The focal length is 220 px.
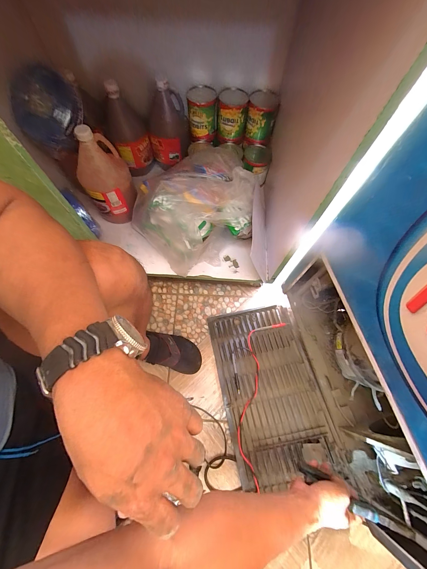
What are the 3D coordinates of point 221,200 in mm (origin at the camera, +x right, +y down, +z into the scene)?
(22, -228, 588)

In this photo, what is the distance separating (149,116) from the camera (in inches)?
29.60

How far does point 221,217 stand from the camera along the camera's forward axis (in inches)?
23.11

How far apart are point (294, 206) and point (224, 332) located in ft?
1.905

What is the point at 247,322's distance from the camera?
741 mm

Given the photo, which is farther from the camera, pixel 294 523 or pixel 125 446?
pixel 294 523

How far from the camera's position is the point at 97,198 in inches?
25.92

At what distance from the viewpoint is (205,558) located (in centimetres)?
25.0

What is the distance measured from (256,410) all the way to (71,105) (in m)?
0.978

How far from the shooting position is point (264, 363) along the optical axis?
68.5cm

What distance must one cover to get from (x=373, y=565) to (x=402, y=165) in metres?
0.895

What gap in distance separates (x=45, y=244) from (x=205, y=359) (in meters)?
0.597

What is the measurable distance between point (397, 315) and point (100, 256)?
0.434 metres

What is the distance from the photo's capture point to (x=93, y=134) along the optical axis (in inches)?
22.23

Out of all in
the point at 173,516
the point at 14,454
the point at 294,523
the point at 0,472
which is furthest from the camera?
the point at 0,472

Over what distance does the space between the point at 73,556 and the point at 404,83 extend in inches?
22.03

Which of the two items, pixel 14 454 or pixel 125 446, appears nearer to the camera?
pixel 125 446

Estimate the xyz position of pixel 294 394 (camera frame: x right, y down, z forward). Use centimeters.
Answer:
(23.6, 32.1, 63.6)

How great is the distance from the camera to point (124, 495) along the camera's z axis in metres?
0.150

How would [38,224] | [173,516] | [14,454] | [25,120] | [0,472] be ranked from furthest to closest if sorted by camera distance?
[25,120] > [0,472] > [14,454] > [38,224] > [173,516]

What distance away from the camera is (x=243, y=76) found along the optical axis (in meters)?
0.743

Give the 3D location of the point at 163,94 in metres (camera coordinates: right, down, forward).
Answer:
(-0.155, -0.593, 0.681)

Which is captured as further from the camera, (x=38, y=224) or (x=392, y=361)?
(x=392, y=361)
